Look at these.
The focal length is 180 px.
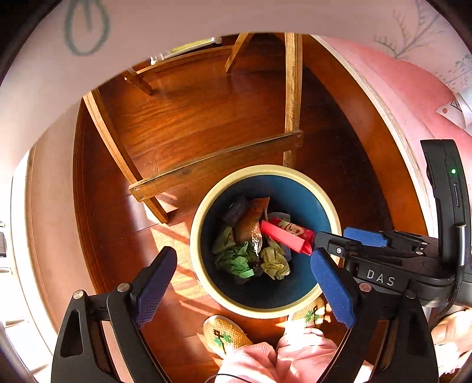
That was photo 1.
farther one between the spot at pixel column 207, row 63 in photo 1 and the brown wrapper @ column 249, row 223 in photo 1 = spot at pixel column 207, row 63 in photo 1
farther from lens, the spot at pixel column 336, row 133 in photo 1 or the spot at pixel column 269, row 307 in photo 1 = spot at pixel column 336, row 133 in photo 1
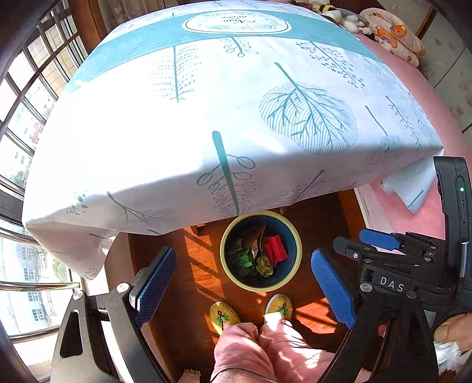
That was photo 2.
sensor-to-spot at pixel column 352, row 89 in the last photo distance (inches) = 7
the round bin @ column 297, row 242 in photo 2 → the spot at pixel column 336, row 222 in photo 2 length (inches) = 17
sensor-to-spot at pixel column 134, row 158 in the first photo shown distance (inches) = 22
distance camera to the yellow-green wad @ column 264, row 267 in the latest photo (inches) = 24
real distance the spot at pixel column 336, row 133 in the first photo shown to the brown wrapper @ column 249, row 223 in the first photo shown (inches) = 22
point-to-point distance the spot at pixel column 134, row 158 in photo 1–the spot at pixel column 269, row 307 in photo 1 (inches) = 25
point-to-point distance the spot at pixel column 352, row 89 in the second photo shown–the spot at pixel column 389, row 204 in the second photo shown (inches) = 14
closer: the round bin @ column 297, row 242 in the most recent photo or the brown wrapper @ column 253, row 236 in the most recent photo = round bin
